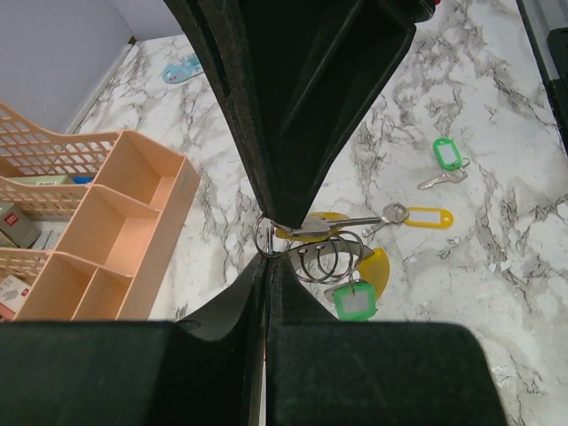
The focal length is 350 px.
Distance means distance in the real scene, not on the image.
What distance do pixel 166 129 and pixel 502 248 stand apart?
477 millimetres

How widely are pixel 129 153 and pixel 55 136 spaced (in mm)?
108

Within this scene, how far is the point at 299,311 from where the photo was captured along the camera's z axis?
0.084 metres

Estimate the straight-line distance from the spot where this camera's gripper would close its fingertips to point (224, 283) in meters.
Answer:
0.230

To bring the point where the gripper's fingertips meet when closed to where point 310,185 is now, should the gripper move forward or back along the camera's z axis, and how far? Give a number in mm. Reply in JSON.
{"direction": "back", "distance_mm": 20}

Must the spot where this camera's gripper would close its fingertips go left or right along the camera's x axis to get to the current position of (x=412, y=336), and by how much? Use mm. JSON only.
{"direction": "right", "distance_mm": 19}

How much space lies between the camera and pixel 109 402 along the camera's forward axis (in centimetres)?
2.9

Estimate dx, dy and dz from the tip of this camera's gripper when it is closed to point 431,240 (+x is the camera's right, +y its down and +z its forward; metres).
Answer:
(0.148, 0.003, 0.188)

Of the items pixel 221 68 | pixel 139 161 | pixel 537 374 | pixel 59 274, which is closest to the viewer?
pixel 221 68

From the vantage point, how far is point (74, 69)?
2.107 feet

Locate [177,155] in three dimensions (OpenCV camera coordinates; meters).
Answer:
(-0.136, -0.077, 0.430)

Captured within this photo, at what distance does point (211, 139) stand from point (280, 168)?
406mm

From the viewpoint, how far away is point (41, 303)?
314 mm

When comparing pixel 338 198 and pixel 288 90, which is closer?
pixel 288 90

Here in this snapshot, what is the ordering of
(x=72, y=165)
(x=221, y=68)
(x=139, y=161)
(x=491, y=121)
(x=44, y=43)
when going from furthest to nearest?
1. (x=44, y=43)
2. (x=72, y=165)
3. (x=139, y=161)
4. (x=491, y=121)
5. (x=221, y=68)

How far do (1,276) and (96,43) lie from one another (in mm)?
491

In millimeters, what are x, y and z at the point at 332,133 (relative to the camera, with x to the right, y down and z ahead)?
(16, -30, 126)

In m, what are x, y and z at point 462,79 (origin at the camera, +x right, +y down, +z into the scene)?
(0.227, -0.179, 0.446)

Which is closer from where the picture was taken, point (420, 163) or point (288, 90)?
point (288, 90)

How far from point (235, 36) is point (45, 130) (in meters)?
0.450

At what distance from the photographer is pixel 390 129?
1.405 ft

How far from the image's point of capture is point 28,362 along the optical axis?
0.102 ft

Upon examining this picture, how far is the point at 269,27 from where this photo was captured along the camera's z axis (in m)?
0.102

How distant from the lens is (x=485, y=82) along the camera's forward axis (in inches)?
17.11

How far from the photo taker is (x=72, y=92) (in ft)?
2.098

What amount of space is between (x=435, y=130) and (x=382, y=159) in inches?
2.91

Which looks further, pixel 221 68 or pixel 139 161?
pixel 139 161
